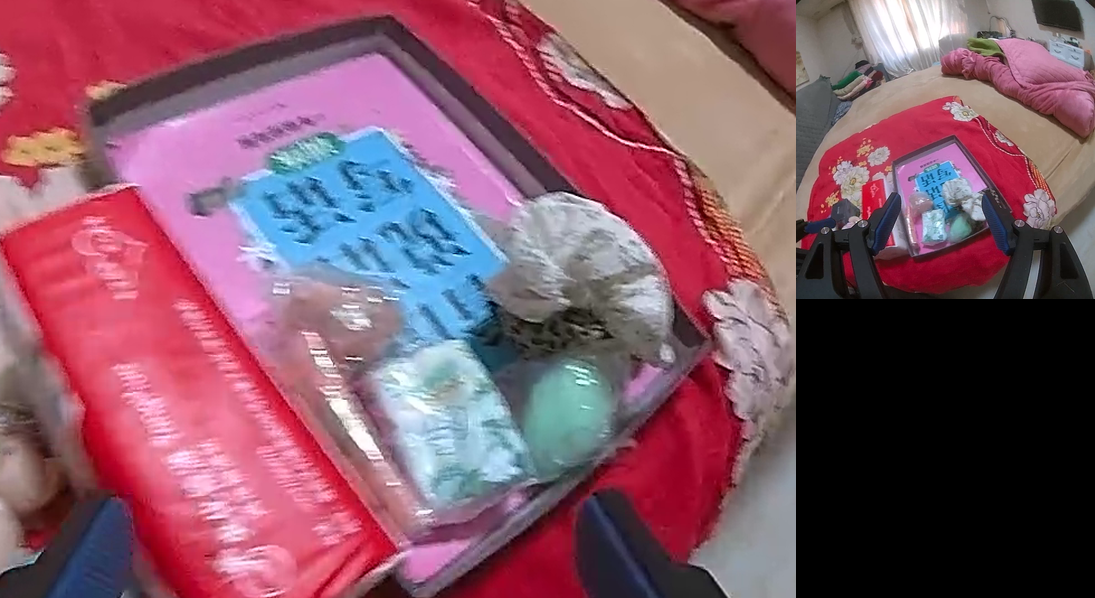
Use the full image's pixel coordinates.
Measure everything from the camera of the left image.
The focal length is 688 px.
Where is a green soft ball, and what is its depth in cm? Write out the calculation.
Position in the image: (573, 413)
Edge pixels: (554, 360), (582, 466)
Span in the image = sqrt((582 - 554)**2 + (466 - 360)**2) = 110 px
Actual span ~ 5.2 cm
Distance = focal length * actual span / span in the image = 688 * 5.2 / 110 = 32.5 cm
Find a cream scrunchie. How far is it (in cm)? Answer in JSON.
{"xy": [579, 259], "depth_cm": 29.0}
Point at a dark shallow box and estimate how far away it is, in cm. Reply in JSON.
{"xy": [251, 63], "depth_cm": 40.7}
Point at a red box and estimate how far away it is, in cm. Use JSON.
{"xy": [188, 406], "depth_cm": 21.9}
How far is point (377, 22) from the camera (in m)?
0.445
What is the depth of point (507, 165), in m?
0.423
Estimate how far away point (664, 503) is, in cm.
33.9
